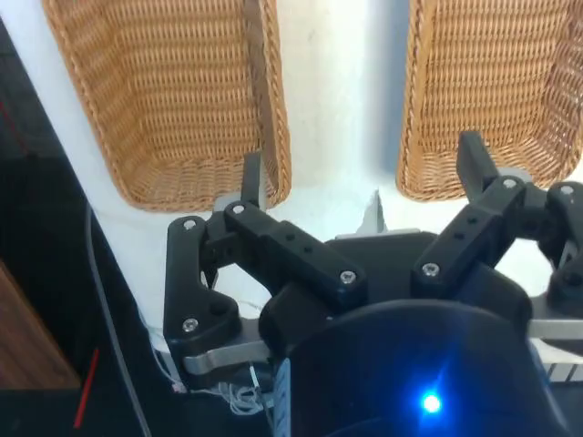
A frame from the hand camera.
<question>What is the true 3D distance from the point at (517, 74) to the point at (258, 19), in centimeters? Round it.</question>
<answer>27cm</answer>
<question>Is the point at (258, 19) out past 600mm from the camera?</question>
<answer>no</answer>
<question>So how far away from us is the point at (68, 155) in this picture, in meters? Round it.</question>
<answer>0.67m</answer>
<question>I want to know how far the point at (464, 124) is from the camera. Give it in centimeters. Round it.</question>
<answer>62cm</answer>
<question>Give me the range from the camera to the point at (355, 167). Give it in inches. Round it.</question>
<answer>27in</answer>
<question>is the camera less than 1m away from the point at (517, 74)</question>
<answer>yes</answer>
